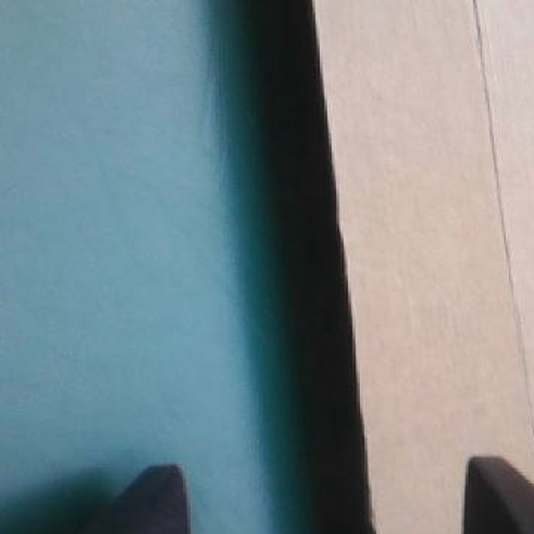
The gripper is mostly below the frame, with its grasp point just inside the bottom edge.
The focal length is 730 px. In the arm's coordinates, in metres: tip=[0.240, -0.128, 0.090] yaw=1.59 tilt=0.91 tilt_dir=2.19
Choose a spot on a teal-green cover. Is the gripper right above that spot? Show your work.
Teal-green cover: at (27, 268)
Spot straight below the gripper: (221, 500)
Error right in the picture ≈ -0.037 m
Error up in the picture ≈ 0.041 m
Picture right, in the arm's axes = (cos(yaw), sin(yaw)) = (cos(1.59), sin(1.59)) = (-0.019, 1.000)
Picture up, in the arm's axes = (-sin(yaw), cos(yaw)) = (-1.000, -0.019)
Move = error right × picture right + error up × picture up = -0.037 × (-0.019, 1.000) + 0.041 × (-1.000, -0.019) = (-0.040, -0.038) m
Goal = tip + move = (0.240, -0.128) + (-0.040, -0.038) = (0.200, -0.166) m
Distance to move = √((-0.040)² + (-0.038)²) = 0.055 m
Lined up (within 0.02 m)? 0.055 ≥ 0.02, so no
